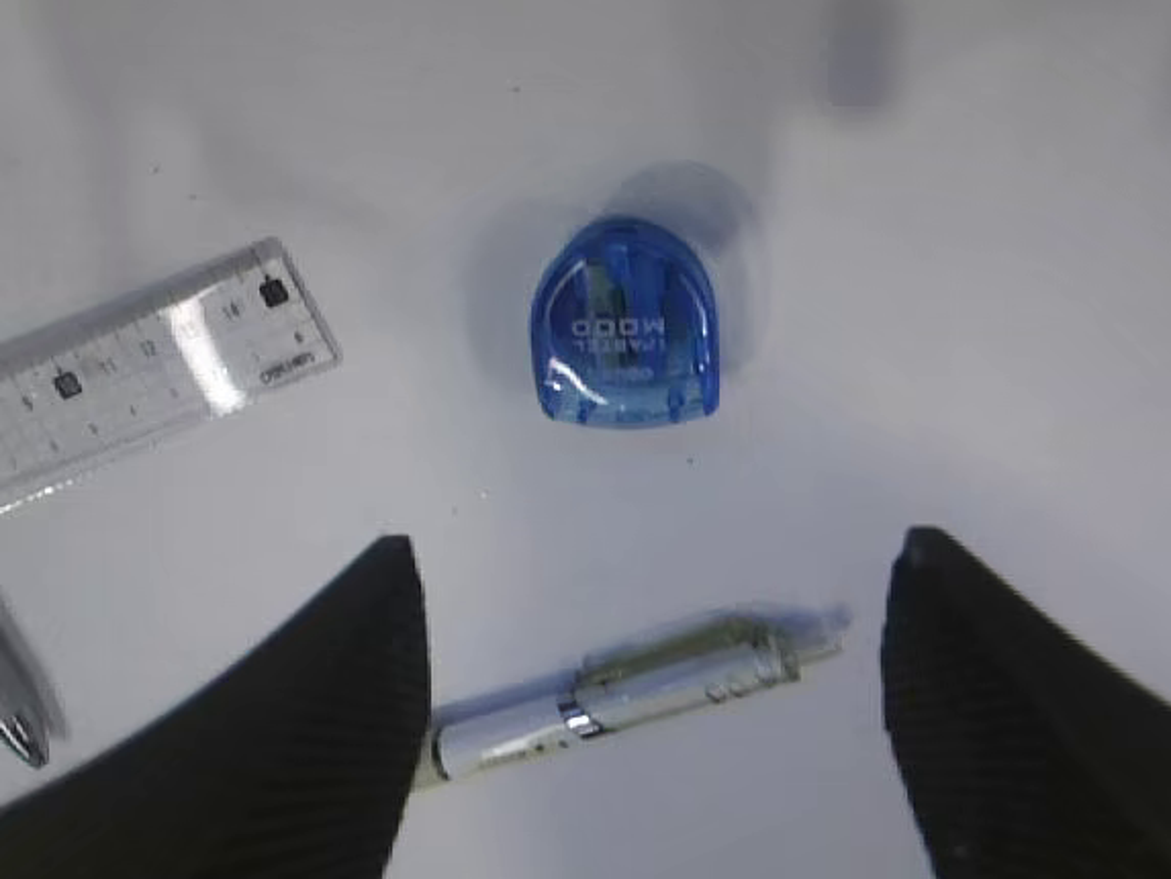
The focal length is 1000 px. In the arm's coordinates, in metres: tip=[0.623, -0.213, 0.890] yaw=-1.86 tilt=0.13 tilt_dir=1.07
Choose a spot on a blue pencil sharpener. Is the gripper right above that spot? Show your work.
Blue pencil sharpener: pixel (624, 315)
Where the gripper would land: (690, 328)
Error right in the picture: about -0.012 m
Error up in the picture: about 0.003 m
Picture right, in the arm's axes = (cos(yaw), sin(yaw)) = (cos(-1.86), sin(-1.86)) = (-0.285, -0.958)
Picture up, in the arm's axes = (-sin(yaw), cos(yaw)) = (0.958, -0.285)
Move = error right * picture right + error up * picture up = -0.012 * (-0.285, -0.958) + 0.003 * (0.958, -0.285) = (0.006, 0.011) m
New position = tip + move = (0.623, -0.213) + (0.006, 0.011) = (0.629, -0.202) m
Distance to move = sqrt(0.006^2 + 0.011^2) = 0.013 m
Lined up (within 0.02 m)? 0.013 < 0.02, so yes
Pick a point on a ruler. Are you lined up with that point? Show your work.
Ruler: pixel (174, 356)
Where the gripper would land: (690, 328)
Error right in the picture: about -0.112 m
Error up in the picture: about -0.017 m
Picture right, in the arm's axes = (cos(yaw), sin(yaw)) = (cos(-1.86), sin(-1.86)) = (-0.285, -0.958)
Picture up, in the arm's axes = (-sin(yaw), cos(yaw)) = (0.958, -0.285)
Move = error right * picture right + error up * picture up = -0.112 * (-0.285, -0.958) + (-0.017) * (0.958, -0.285) = (0.016, 0.112) m
New position = tip + move = (0.623, -0.213) + (0.016, 0.112) = (0.639, -0.101) m
Distance to move = sqrt(0.016^2 + 0.112^2) = 0.113 m
Lined up (within 0.02 m)? 0.113 >= 0.02, so no
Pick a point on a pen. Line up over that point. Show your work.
Pen: pixel (738, 655)
Where the gripper would land: (690, 328)
Error right in the picture: about 0.012 m
Error up in the picture: about -0.077 m
Picture right, in the arm's axes = (cos(yaw), sin(yaw)) = (cos(-1.86), sin(-1.86)) = (-0.285, -0.958)
Picture up, in the arm's axes = (-sin(yaw), cos(yaw)) = (0.958, -0.285)
Move = error right * picture right + error up * picture up = 0.012 * (-0.285, -0.958) + (-0.077) * (0.958, -0.285) = (-0.077, 0.010) m
New position = tip + move = (0.623, -0.213) + (-0.077, 0.010) = (0.546, -0.203) m
Distance to move = sqrt((-0.077)^2 + 0.010^2) = 0.078 m
Lined up before the move (within 0.02 m)? 0.078 >= 0.02, so no
